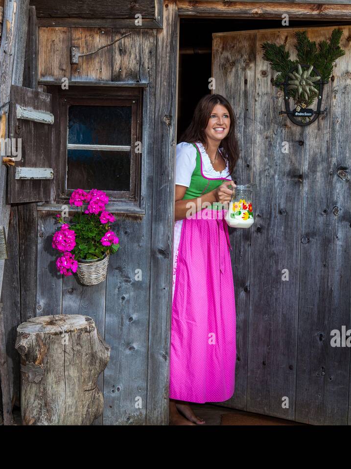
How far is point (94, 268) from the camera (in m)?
3.391
